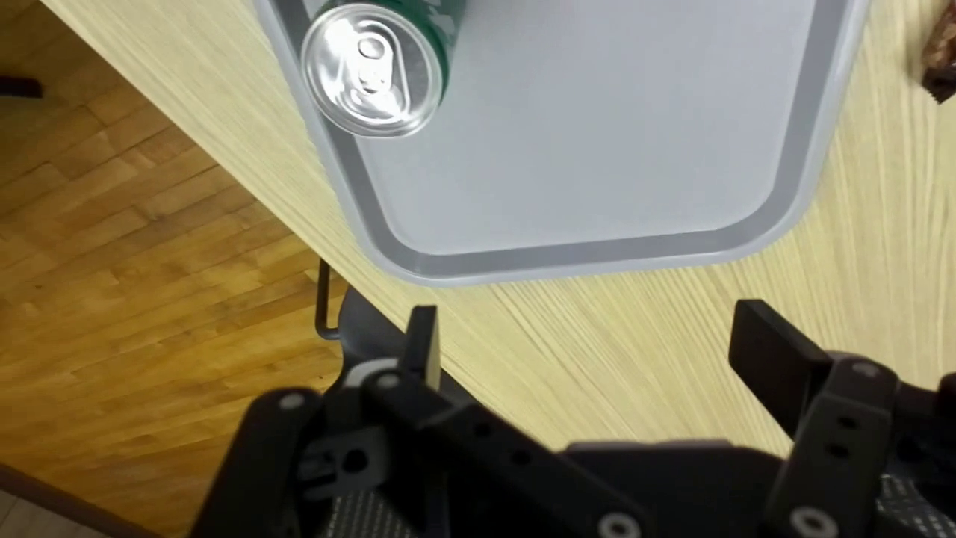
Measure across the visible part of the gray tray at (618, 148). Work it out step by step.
Physical size ≈ 30.7 cm
Edges: (314, 143), (827, 143)
Size in pixels = 827 - 314 = 513 px
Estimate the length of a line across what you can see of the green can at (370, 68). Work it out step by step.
Physical size ≈ 5.7 cm
Edges: (302, 68), (449, 68)
Size in pixels = 449 - 302 = 147 px
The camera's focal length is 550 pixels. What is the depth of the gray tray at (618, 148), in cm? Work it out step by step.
Depth = focal length × physical size / size in pixels = 550 × 30.7 / 513 = 32.9 cm
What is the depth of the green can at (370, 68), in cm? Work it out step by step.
Depth = focal length × physical size / size in pixels = 550 × 5.7 / 147 = 21.3 cm
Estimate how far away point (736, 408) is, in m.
0.546
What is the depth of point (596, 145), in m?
0.346
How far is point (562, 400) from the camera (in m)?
0.552
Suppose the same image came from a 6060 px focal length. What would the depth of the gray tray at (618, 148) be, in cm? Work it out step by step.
Depth = focal length × physical size / size in pixels = 6060 × 30.7 / 513 = 362.7 cm
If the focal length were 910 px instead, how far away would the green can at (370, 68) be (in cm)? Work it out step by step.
Depth = focal length × physical size / size in pixels = 910 × 5.7 / 147 = 35.3 cm
